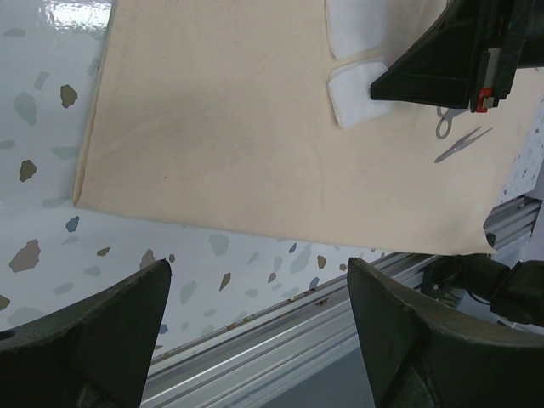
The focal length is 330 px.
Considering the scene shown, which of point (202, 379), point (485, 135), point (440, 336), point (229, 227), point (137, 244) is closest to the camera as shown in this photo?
point (440, 336)

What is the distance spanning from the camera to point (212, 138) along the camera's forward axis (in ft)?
0.786

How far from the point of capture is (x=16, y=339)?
67mm

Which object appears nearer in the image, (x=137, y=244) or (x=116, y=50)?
(x=116, y=50)

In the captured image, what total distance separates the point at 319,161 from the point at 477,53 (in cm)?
14.3

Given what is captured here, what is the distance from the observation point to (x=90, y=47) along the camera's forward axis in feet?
0.609

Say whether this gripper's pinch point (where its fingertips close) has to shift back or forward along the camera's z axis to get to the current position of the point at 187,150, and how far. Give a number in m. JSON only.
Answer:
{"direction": "forward", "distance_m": 0.084}

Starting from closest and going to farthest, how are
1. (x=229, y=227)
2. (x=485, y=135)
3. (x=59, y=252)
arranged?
1. (x=59, y=252)
2. (x=229, y=227)
3. (x=485, y=135)

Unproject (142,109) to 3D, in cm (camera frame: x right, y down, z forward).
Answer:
(-8.5, -6.1, 20.7)

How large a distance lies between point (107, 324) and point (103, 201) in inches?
5.55

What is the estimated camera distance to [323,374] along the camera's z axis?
0.424m

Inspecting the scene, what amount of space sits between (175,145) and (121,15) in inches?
3.16

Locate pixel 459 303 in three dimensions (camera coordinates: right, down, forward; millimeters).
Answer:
(317, 169, 571)

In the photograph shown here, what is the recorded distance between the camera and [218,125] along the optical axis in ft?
0.783

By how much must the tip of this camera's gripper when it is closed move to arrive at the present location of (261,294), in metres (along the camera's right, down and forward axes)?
(-0.007, 0.061, 0.174)

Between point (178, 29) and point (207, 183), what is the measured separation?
10.3 centimetres

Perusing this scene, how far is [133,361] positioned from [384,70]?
0.313 meters

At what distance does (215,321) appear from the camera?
0.988ft

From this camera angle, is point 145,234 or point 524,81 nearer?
point 145,234

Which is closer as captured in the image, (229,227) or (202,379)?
(229,227)

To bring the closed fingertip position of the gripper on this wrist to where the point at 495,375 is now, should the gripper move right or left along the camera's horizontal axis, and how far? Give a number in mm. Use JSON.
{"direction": "right", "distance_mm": 43}

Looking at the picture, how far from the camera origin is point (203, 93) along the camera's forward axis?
0.226 meters

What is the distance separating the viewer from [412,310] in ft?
0.281

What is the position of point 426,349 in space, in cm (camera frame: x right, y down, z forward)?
(3.3, 3.2, 7.4)

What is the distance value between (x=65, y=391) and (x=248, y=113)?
0.692 feet

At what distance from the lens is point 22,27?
6.60 inches

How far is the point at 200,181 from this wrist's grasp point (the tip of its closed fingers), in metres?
0.116
